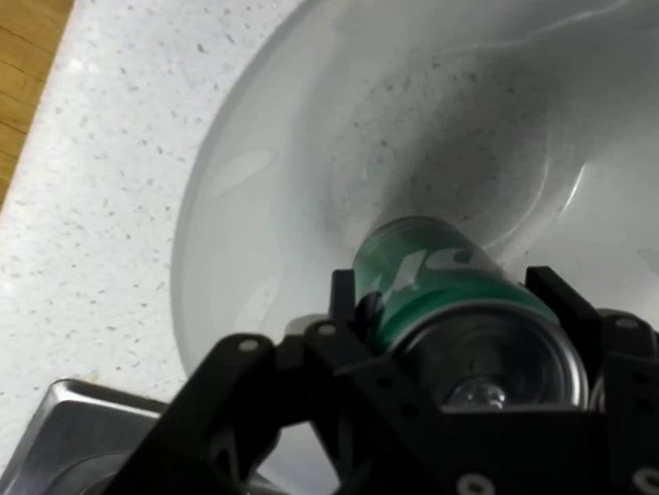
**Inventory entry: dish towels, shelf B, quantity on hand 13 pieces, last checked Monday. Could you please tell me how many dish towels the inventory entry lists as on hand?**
13 pieces

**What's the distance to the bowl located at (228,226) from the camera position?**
roughly 211 millimeters

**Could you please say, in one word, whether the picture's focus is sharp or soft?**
Soft

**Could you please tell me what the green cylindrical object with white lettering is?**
A drink can

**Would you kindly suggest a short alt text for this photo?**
Black gripper holding a green can over a bowl

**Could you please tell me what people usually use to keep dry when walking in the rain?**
An umbrella or raincoat

